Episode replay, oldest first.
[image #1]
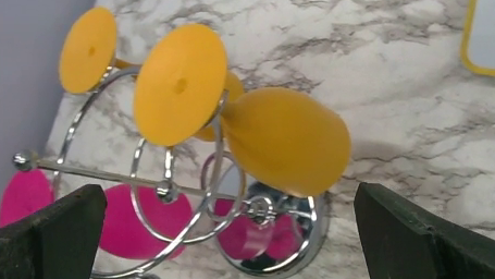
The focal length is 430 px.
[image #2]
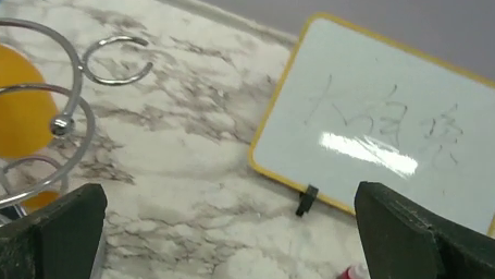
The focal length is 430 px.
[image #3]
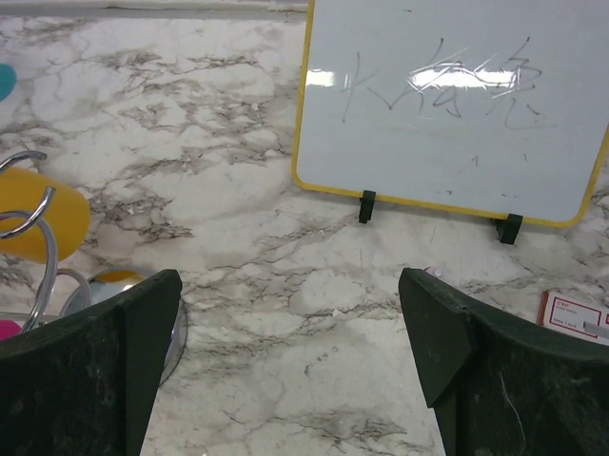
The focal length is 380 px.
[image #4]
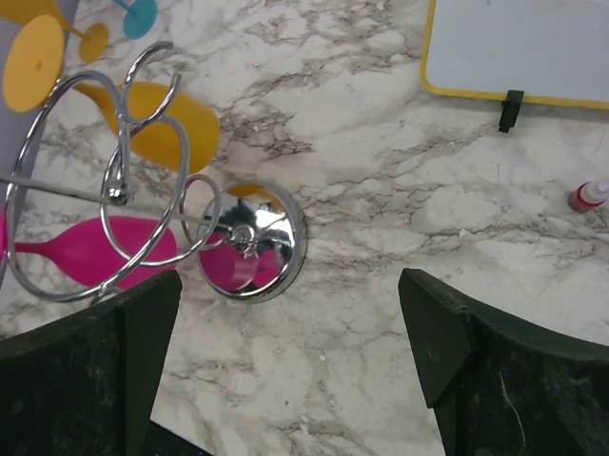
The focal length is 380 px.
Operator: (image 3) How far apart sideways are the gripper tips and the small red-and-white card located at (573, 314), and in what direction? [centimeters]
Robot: 26.6 cm to the right
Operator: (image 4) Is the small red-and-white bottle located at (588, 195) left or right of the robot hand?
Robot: Right
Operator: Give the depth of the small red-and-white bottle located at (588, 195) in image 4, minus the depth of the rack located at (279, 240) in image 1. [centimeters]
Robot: -17.7 cm
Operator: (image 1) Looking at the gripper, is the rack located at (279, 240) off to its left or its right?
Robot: Right
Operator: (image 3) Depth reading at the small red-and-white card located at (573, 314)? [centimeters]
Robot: 35.8 cm
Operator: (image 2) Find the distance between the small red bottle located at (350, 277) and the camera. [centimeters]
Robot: 44.8 cm
